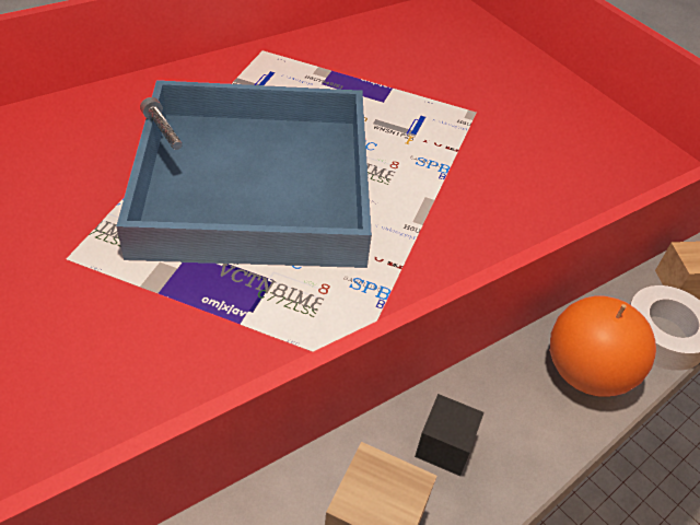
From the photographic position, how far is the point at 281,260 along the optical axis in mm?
493

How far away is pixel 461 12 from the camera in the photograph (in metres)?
0.758

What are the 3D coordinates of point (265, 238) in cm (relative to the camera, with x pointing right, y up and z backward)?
(-5.6, 1.6, -47.7)

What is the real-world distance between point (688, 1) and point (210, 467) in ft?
2.497

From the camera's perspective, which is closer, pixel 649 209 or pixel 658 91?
pixel 649 209

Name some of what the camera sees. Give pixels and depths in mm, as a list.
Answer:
- block (448, 434): 390 mm
- tray (251, 178): 550 mm
- bolt (154, 114): 531 mm

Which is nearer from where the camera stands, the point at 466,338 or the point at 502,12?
the point at 466,338

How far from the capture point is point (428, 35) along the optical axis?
0.721 metres

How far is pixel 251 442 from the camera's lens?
370mm

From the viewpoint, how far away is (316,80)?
25.67 inches

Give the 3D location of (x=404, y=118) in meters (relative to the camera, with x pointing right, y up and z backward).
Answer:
(0.047, 0.124, -0.623)

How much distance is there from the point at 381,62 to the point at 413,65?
0.103 feet

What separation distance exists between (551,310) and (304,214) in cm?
18.7

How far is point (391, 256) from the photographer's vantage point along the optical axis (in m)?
0.510

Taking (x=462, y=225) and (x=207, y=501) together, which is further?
(x=462, y=225)

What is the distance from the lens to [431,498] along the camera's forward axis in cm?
39.4

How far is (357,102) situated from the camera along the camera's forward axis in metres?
0.578
